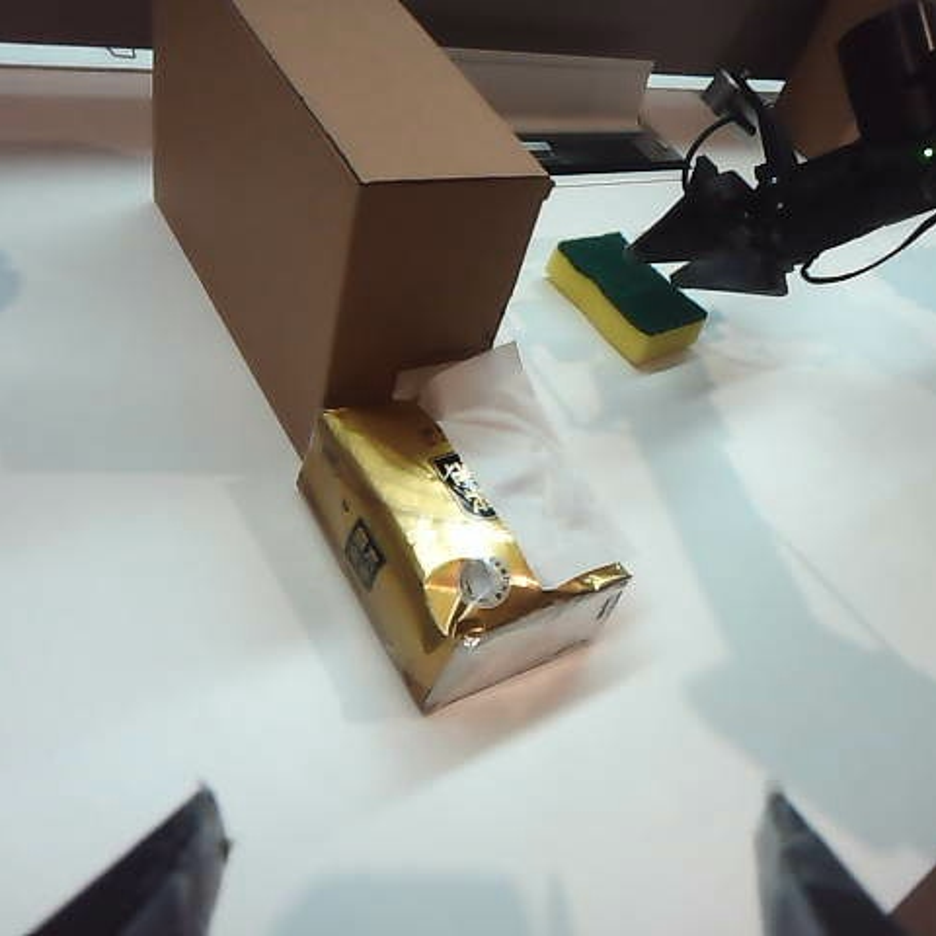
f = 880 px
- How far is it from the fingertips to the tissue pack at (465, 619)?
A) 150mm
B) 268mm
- B)
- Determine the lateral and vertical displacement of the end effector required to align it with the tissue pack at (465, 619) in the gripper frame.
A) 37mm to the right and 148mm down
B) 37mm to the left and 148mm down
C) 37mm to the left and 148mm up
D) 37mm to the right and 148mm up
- B)
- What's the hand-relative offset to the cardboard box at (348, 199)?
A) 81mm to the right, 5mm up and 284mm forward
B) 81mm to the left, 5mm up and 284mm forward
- B)
